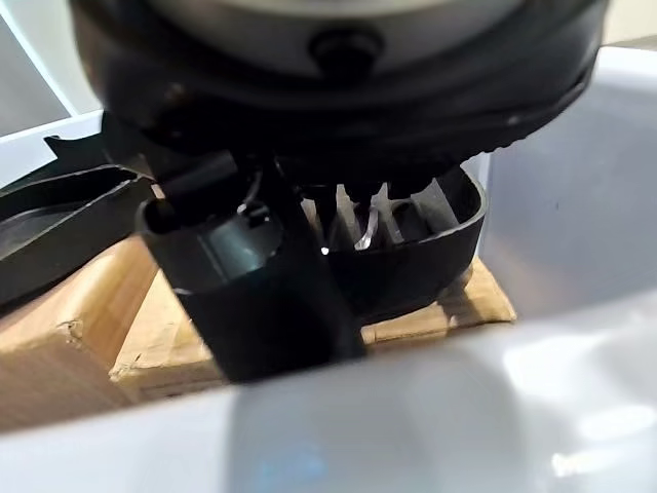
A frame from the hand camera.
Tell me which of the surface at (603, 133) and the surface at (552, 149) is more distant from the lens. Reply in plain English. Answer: The surface at (552, 149) is the more distant one.
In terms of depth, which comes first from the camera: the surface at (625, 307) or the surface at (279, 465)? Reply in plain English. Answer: The surface at (279, 465) sits closer.
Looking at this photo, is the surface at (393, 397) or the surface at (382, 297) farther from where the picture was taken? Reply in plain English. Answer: The surface at (382, 297), by depth.
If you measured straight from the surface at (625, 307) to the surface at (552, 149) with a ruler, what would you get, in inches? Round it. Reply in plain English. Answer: roughly 3 in
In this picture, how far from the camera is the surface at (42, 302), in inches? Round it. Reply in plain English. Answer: I'd estimate 6 in.
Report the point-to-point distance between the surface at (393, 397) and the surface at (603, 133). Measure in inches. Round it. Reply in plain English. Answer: Just about 5 in.
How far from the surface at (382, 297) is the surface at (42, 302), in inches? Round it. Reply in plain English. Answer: 7 in
